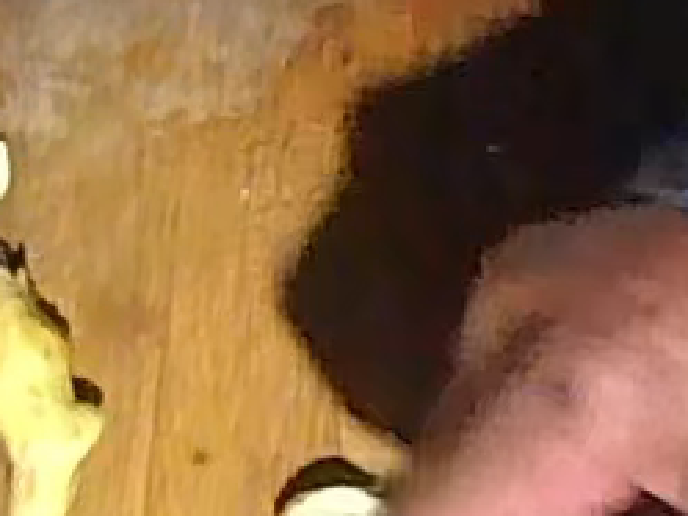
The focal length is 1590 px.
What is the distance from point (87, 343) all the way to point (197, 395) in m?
0.033

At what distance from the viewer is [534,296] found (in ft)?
0.972

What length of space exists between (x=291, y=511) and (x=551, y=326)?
0.144 m

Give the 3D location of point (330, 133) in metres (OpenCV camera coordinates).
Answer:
(-0.004, -0.035, 0.452)

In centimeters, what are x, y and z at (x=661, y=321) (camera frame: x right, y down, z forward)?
(5.5, 1.1, 28.5)

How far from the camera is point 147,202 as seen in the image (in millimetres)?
444

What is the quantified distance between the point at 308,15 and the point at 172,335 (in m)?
0.102

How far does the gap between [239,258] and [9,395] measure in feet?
0.246

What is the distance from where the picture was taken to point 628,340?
0.282 metres

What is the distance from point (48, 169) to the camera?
445 mm

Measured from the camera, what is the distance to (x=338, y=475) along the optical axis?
42.5cm

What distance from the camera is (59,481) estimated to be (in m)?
0.405

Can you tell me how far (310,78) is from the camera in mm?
456

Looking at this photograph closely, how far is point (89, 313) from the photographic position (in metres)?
0.434

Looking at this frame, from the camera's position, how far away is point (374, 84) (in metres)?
0.458

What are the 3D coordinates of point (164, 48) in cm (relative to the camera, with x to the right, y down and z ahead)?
(-5.2, -6.1, 45.8)

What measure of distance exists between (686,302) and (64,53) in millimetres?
230
